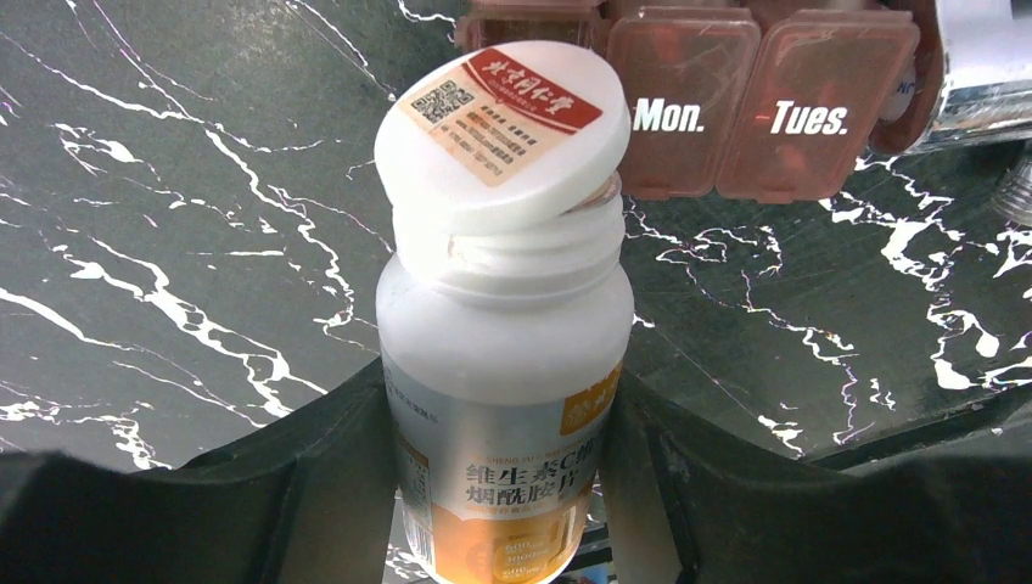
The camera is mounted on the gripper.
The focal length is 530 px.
A gripper closing on the round white lid needs an opening of about 1.5 inches.
Measured in 3D, the distance from the round white lid near (438,194) to the white pill bottle near (506,301) is 0.8 inches.
